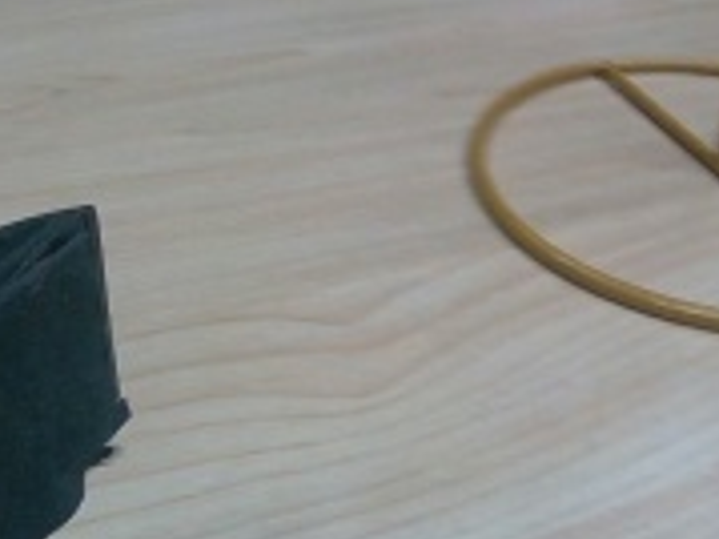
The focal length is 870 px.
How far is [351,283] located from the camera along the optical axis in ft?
0.751

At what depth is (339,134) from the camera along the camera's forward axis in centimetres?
29.2

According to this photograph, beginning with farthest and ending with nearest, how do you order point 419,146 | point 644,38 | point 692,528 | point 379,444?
point 644,38 > point 419,146 > point 379,444 > point 692,528

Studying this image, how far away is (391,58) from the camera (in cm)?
34.1

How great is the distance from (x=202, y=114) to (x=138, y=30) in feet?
0.274

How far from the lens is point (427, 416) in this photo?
0.191 m

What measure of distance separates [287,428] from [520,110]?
0.532 ft

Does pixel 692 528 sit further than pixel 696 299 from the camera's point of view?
No

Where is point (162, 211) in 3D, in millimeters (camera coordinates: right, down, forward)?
(-56, -17, 257)

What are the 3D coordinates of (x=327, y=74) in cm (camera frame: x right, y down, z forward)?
(-1.1, -7.4, 33.0)

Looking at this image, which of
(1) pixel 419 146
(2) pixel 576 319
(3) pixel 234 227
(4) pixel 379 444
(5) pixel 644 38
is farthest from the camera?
(5) pixel 644 38

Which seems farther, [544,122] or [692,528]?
[544,122]

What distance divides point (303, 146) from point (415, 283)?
79mm

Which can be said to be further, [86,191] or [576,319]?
[86,191]

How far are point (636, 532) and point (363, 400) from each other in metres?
0.064

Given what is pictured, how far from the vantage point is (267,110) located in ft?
1.006

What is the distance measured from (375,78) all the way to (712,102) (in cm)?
12.5

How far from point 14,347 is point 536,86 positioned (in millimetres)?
264

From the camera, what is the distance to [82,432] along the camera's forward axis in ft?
0.292

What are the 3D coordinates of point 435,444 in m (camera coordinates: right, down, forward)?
(0.017, 0.036, 0.185)

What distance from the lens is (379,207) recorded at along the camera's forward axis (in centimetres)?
25.6

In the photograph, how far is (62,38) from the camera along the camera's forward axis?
0.360 m

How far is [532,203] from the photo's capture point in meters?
0.256
